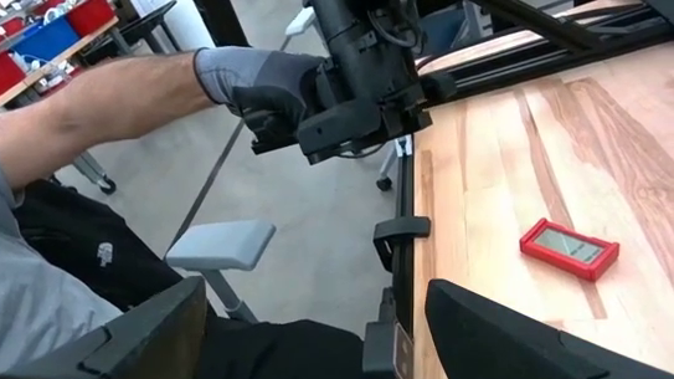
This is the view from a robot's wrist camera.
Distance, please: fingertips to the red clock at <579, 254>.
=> about 32.5 centimetres
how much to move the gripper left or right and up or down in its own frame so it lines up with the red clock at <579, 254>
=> right 23.7 centimetres and down 8.4 centimetres
